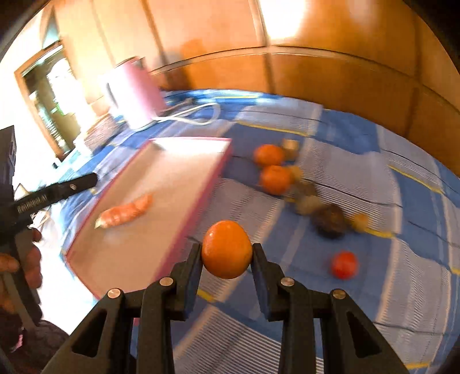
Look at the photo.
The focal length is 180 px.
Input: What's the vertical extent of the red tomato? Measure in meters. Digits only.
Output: 0.019
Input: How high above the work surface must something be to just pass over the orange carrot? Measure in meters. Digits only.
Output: 0.031
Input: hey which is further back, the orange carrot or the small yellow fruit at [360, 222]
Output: orange carrot
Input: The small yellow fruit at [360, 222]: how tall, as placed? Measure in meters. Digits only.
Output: 0.021
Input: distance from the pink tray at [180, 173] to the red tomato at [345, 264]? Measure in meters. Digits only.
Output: 0.269
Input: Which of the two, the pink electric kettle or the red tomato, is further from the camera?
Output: pink electric kettle
